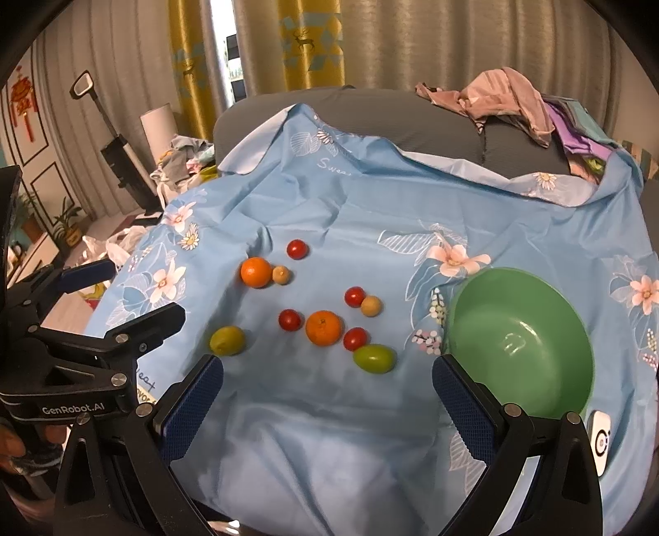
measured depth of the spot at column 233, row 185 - 55 cm
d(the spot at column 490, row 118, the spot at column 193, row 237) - 76 cm
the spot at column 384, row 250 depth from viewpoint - 38 cm
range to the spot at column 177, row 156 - 63 cm
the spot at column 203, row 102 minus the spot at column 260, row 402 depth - 64 cm
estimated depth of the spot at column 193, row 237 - 45 cm
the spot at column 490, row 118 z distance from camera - 45 cm
